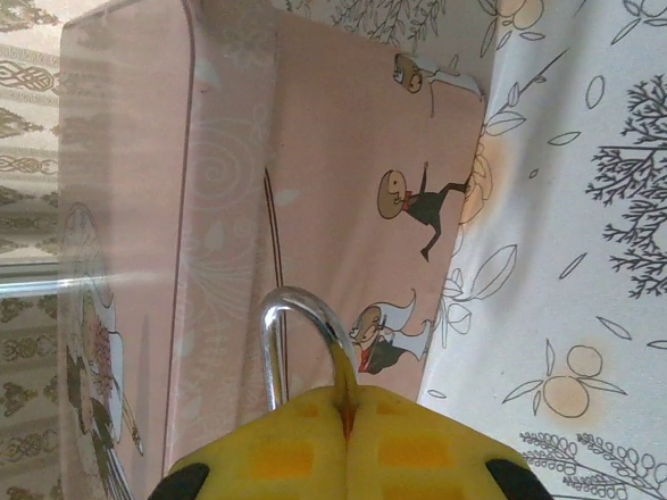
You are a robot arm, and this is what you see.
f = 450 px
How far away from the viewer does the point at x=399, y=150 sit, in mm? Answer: Its depth is about 110 millimeters.
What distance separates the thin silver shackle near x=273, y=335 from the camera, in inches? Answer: 3.7 inches or so.
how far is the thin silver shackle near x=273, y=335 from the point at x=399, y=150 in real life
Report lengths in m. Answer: I get 0.054 meters.
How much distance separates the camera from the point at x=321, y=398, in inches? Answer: Roughly 3.4 inches.
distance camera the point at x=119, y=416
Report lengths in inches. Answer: Roughly 5.2 inches.
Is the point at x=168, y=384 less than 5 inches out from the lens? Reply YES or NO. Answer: YES.
